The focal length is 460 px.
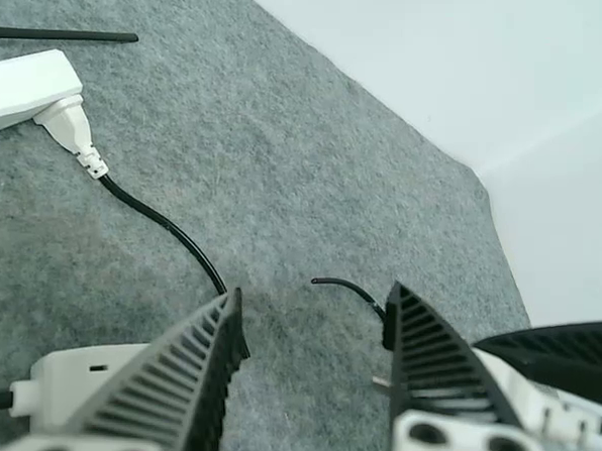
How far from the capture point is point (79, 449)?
71 millimetres

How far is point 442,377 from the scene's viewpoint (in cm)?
9.0

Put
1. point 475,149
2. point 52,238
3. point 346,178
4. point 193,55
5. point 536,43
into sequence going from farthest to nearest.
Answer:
1. point 475,149
2. point 536,43
3. point 346,178
4. point 193,55
5. point 52,238

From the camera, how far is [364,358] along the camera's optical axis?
1.080ft

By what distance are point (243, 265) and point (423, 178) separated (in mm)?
378

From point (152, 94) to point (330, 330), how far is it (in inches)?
7.65

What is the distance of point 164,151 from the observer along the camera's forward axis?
27.0 centimetres

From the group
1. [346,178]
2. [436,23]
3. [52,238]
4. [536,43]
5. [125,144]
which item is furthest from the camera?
[536,43]

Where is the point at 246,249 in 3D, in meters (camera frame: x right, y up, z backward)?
(-0.034, -0.015, -0.286)

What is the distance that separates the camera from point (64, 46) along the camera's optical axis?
0.25m

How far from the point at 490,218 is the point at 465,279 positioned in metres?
0.24

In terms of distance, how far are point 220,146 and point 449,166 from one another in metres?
0.48

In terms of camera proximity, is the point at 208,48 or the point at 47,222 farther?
the point at 208,48

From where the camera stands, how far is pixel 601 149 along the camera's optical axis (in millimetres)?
655

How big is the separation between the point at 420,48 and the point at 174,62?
13.33 inches

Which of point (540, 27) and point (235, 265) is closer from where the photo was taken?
point (235, 265)

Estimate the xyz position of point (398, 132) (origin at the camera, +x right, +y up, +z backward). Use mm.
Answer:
(126, 120, -593)

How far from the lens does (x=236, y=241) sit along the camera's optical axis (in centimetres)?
28.3

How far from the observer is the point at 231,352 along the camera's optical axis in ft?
0.37

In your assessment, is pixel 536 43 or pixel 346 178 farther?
pixel 536 43

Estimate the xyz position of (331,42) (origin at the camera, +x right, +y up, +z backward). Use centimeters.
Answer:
(3.4, 20.5, -51.2)

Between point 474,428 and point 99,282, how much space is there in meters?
0.18

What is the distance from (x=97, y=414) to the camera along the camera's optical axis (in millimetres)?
81
